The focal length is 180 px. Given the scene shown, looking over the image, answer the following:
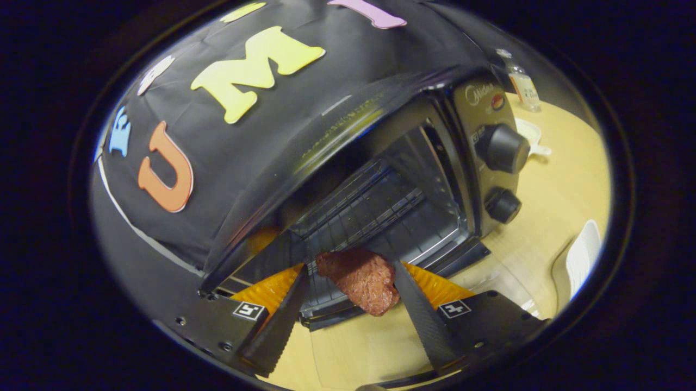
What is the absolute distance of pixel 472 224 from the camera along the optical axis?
142 millimetres

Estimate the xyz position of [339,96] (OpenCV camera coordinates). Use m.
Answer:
(-0.037, -0.318, 0.404)

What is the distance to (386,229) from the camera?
0.728 feet

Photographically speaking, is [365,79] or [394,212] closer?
[394,212]

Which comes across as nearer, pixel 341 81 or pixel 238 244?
pixel 238 244

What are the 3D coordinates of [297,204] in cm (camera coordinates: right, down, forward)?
(-2.6, 0.4, 7.8)

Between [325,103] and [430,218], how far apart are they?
420 mm

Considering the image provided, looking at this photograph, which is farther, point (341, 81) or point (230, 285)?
point (341, 81)

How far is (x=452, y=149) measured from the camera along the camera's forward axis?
0.300 feet

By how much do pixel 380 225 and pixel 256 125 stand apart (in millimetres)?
434

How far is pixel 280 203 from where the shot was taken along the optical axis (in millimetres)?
77

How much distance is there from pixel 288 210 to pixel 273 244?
0.751ft

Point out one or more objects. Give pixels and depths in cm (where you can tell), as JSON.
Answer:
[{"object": "black toaster oven", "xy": [435, 108], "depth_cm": 7.3}, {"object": "wire rack", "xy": [375, 212]}, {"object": "white plate", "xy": [584, 254]}, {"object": "wooden table", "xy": [548, 206]}, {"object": "small bottle", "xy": [522, 84]}, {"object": "white dish", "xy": [530, 132]}]

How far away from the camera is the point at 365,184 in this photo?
1.033 ft

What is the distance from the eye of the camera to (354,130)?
72 millimetres

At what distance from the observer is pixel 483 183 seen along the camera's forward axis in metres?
0.101

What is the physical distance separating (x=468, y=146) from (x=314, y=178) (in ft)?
0.294

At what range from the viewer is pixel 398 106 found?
0.068 m
